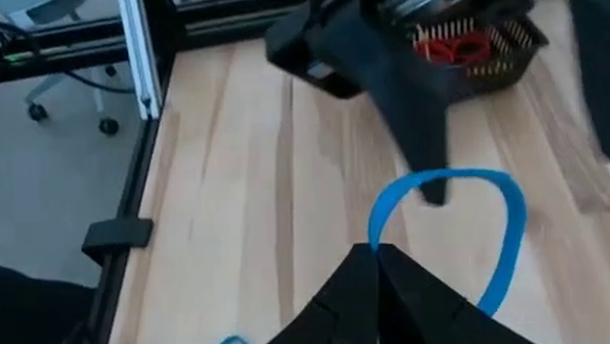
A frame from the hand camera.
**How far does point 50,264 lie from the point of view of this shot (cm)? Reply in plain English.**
Along the camera's viewing axis, point 50,264 is 148.7 cm out.

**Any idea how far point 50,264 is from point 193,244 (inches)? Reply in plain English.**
The straight-line distance between point 50,264 and point 193,244 is 52.5 in.

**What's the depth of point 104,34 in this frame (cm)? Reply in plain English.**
From where the picture was taken, point 104,34 is about 59.7 cm away.

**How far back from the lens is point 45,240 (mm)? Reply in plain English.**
In this image, the depth of point 45,240 is roughly 1556 mm.

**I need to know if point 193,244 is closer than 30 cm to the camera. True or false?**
false

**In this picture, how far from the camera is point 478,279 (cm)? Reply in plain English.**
The range from the camera to point 478,279 is 31.7 cm.

